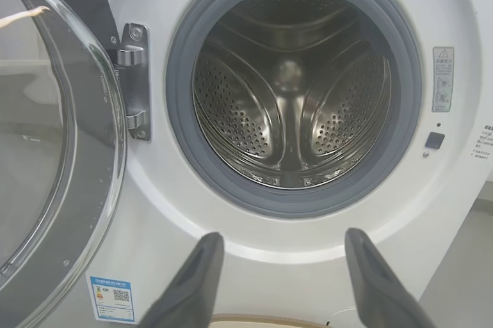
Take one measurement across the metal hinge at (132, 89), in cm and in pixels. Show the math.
True span ≈ 13.7 cm
Endpoints: (130, 23), (134, 138)
Span in the image = sqrt((134 - 130)^2 + (138 - 23)^2) = 115 px
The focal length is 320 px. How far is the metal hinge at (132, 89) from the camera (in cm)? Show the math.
Depth = focal length * true span / span in the image = 320 * 13.7 / 115 = 38.1 cm
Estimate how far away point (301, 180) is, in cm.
50.8
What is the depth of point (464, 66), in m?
0.39
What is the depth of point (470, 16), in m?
0.36
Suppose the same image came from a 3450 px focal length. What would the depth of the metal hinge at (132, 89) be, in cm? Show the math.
Depth = focal length * true span / span in the image = 3450 * 13.7 / 115 = 411.0 cm
